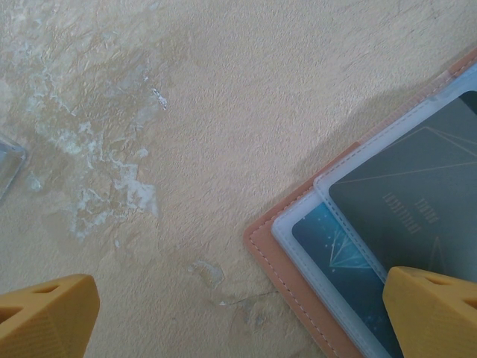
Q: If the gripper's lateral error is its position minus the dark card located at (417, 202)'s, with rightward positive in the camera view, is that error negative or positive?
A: negative
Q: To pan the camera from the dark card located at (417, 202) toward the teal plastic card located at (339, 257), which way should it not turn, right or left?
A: right
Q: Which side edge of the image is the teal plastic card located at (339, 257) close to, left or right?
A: right
